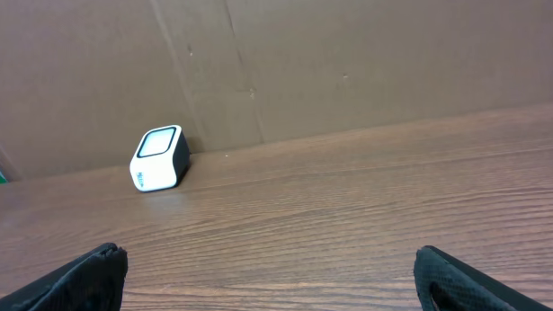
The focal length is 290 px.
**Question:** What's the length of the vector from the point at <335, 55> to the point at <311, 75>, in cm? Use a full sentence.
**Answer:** The point at <311, 75> lies at a distance from the point at <335, 55> of about 5.9 cm.

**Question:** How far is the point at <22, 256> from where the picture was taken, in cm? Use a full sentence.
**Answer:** Seen from the camera, the point at <22, 256> lies at a depth of 47.1 cm.

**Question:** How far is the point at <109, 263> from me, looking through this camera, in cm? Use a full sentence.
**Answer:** The camera is separated from the point at <109, 263> by 8.2 cm.

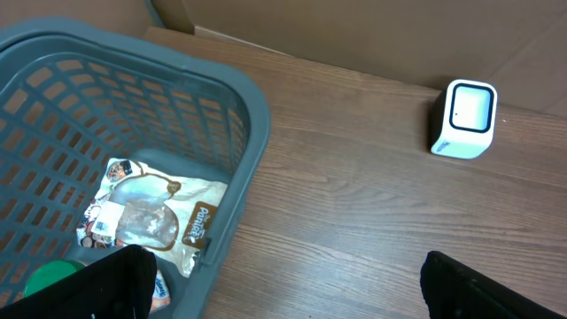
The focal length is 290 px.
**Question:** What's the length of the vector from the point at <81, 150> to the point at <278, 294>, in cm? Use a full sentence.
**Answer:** The point at <278, 294> lies at a distance from the point at <81, 150> of about 36.7 cm.

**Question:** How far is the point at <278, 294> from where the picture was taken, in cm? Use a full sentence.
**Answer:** Seen from the camera, the point at <278, 294> lies at a depth of 46.2 cm.

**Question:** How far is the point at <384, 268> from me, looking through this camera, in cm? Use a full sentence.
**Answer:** The camera is separated from the point at <384, 268> by 47.9 cm.

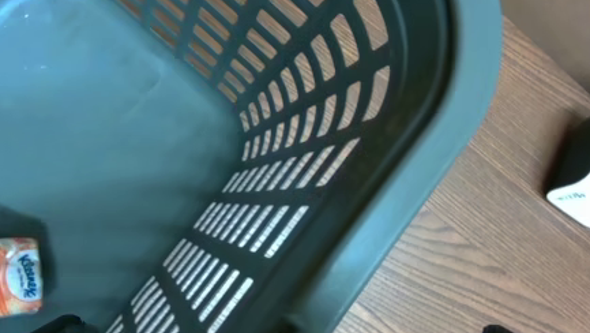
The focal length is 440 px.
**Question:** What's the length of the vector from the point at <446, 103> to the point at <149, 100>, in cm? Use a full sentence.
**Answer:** The point at <149, 100> lies at a distance from the point at <446, 103> of about 27.9 cm.

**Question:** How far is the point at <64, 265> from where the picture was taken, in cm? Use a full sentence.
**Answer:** Seen from the camera, the point at <64, 265> lies at a depth of 33.3 cm.

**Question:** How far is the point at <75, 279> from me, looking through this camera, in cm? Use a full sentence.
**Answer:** The camera is separated from the point at <75, 279> by 33.4 cm.

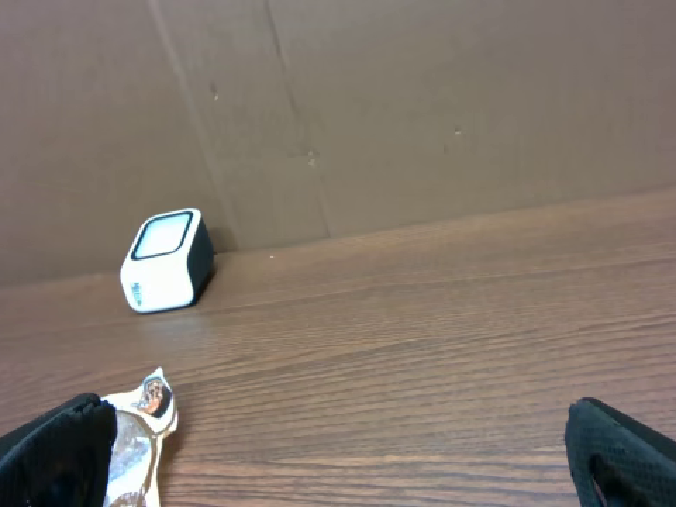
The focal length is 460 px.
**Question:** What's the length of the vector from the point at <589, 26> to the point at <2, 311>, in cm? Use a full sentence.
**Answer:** The point at <2, 311> lies at a distance from the point at <589, 26> of about 88.8 cm.

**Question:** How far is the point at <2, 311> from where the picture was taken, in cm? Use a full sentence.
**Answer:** Seen from the camera, the point at <2, 311> lies at a depth of 70.9 cm.

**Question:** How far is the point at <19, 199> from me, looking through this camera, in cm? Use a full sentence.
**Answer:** The camera is separated from the point at <19, 199> by 74.4 cm.

